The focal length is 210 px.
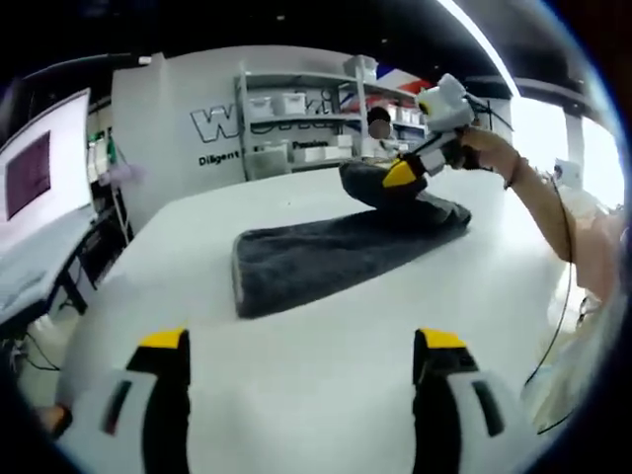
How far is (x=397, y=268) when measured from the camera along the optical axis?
253mm

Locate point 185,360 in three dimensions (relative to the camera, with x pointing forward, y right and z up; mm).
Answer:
(79, -65, -65)

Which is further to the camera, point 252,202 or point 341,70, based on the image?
point 341,70

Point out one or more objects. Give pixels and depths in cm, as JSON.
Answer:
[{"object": "white table", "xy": [316, 394], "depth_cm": 12.0}, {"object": "dark grey towel", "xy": [327, 252], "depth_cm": 27.8}]

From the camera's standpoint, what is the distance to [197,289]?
0.24 m

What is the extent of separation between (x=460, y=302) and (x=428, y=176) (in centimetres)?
84.6

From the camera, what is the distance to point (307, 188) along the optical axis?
0.73 meters

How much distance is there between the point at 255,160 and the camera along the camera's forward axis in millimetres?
1558

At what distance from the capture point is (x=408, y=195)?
0.29 meters

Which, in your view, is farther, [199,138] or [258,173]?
[199,138]

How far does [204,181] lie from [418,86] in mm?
4925

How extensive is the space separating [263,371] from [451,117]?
0.36 meters

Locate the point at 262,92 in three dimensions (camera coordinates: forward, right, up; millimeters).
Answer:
(2174, -631, 1890)

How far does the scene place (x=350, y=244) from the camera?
293 millimetres

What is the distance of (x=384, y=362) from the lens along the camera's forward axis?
0.14 m

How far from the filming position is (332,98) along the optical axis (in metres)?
2.65

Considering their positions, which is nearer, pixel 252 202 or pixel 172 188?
pixel 252 202

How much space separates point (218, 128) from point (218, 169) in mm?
529
